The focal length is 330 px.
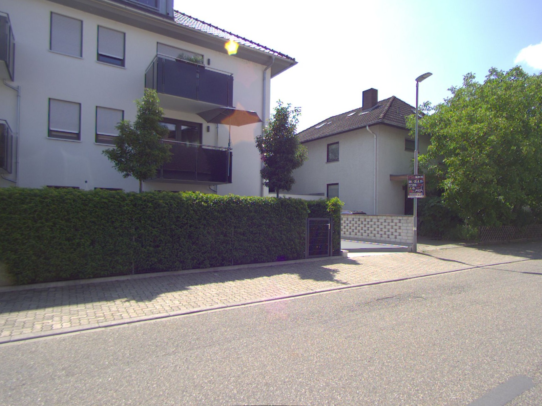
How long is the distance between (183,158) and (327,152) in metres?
14.1

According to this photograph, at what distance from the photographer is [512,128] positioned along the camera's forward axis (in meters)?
16.9

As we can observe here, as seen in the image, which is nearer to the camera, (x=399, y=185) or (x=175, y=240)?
(x=175, y=240)

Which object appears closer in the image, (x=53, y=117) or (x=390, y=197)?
(x=53, y=117)

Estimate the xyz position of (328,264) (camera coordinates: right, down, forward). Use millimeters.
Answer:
(1610, 1667, 9367)

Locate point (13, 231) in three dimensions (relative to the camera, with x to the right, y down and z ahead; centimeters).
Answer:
(-493, 53, 636)

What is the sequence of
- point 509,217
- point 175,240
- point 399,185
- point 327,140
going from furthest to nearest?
point 327,140, point 399,185, point 509,217, point 175,240

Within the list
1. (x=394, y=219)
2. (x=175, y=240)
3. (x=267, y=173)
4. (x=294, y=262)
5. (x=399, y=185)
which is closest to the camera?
(x=175, y=240)

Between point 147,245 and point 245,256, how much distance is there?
8.75ft

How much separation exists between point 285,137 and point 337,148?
1302 centimetres

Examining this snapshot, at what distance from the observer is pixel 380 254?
11.4 metres

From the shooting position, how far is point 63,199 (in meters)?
6.81

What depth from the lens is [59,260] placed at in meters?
6.76

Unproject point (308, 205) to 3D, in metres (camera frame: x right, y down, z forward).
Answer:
(1.34, 0.09, 11.84)

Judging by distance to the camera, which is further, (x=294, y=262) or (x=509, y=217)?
(x=509, y=217)

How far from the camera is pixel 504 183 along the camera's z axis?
1608 centimetres

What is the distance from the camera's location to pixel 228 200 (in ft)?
29.2

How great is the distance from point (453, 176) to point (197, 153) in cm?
1170

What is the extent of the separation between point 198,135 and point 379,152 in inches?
449

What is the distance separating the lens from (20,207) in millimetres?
6427

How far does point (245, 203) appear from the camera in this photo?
9.15 m

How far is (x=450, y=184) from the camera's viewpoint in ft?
52.3

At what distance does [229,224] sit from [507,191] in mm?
14110
